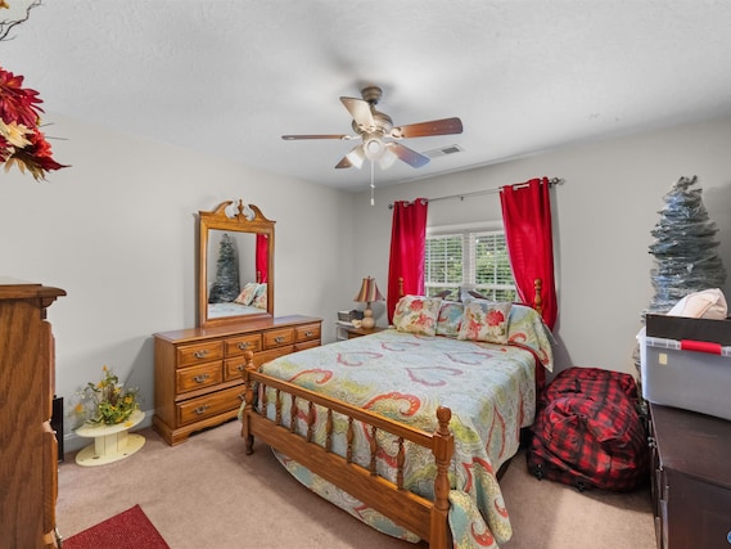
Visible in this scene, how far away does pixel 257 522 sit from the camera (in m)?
1.86

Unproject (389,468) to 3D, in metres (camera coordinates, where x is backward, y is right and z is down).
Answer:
(-1.70, 0.13, 0.98)

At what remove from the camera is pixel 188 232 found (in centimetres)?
324

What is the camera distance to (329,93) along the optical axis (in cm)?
217

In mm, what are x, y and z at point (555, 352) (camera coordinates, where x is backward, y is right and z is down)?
(-3190, 1819, 749)

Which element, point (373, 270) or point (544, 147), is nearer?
point (544, 147)

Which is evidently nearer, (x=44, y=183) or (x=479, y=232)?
(x=44, y=183)

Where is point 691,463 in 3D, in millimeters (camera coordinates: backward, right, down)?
(-1097, 1078, 623)

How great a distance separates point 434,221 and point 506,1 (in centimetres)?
267

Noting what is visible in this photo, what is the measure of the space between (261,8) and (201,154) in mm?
2138

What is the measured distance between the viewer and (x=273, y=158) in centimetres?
343

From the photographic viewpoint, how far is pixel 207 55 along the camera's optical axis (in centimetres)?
181

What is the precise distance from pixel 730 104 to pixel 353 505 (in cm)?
357

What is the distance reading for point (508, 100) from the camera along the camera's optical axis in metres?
2.26

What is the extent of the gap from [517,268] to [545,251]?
0.31 metres

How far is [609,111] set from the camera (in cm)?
239

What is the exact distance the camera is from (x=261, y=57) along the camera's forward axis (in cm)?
181

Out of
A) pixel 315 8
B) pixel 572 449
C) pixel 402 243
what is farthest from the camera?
pixel 402 243

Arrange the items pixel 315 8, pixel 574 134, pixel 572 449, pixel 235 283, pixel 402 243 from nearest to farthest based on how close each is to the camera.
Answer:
pixel 315 8 < pixel 572 449 < pixel 574 134 < pixel 235 283 < pixel 402 243

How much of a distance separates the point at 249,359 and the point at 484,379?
1680mm

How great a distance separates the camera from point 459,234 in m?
3.89

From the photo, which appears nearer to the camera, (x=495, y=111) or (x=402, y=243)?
(x=495, y=111)

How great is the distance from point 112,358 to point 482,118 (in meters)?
3.53
